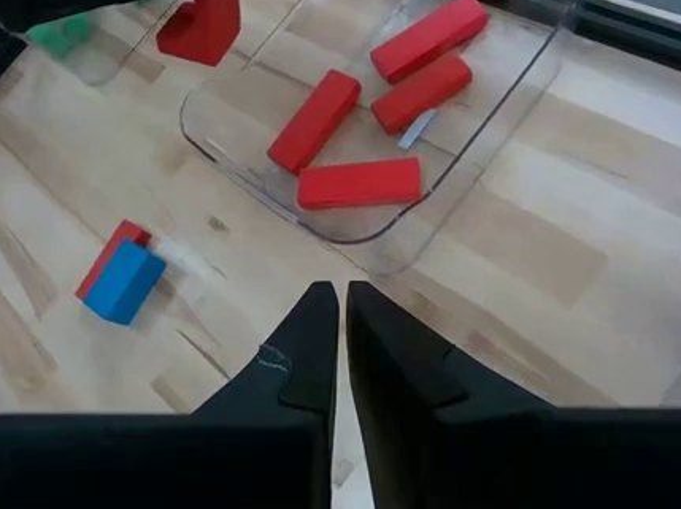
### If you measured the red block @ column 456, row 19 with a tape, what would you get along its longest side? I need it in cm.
Around 9.1 centimeters

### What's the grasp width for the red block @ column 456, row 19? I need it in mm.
Around 32 millimeters

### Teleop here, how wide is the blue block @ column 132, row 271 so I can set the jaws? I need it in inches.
Around 1.5 inches

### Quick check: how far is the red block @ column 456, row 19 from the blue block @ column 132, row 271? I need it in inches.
Around 12.6 inches

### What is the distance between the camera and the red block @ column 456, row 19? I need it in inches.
Around 15.7 inches

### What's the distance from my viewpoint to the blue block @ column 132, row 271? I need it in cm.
Around 40.1 centimeters

